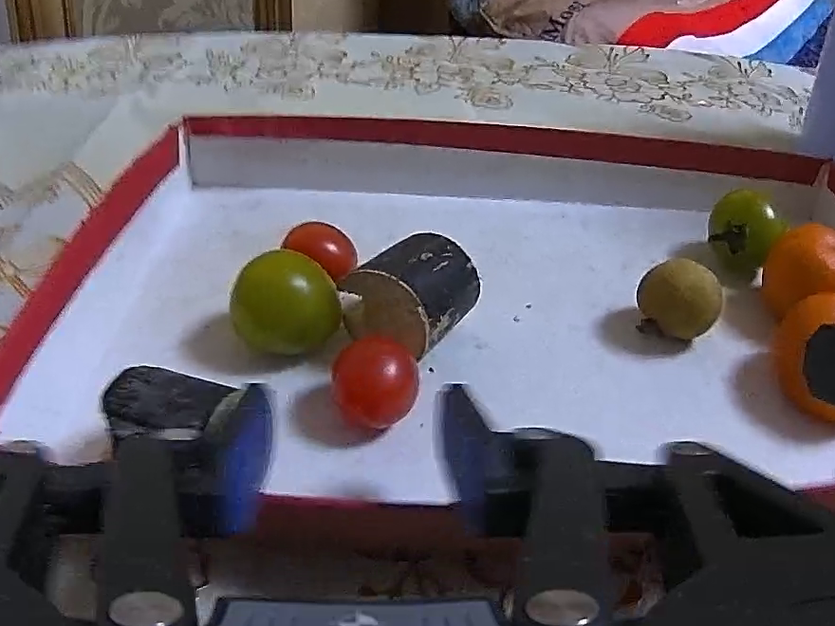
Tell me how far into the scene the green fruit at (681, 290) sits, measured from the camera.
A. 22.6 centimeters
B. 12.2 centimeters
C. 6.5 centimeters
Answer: A.
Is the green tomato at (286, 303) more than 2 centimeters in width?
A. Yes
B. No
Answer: A.
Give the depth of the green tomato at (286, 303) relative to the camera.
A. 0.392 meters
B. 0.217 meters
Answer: B.
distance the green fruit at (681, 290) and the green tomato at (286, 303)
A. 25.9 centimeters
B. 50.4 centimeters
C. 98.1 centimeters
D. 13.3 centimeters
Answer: D.
